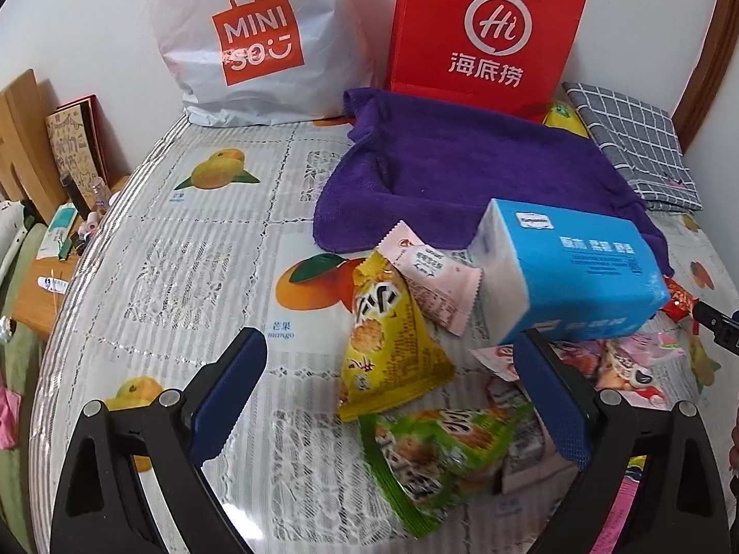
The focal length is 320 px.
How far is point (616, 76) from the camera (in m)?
0.43
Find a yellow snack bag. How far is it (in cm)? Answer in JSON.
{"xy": [394, 362], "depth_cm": 15.0}
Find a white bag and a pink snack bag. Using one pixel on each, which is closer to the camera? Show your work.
White bag: at (257, 29), depth ≈ 25.0 cm
Pink snack bag: at (442, 286), depth ≈ 20.5 cm
Depths: 20.5 < 25.0
Closer: pink snack bag
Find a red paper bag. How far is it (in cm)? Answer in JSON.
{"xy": [488, 10], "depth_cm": 27.6}
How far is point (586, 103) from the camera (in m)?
0.41
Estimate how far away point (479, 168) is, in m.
0.33
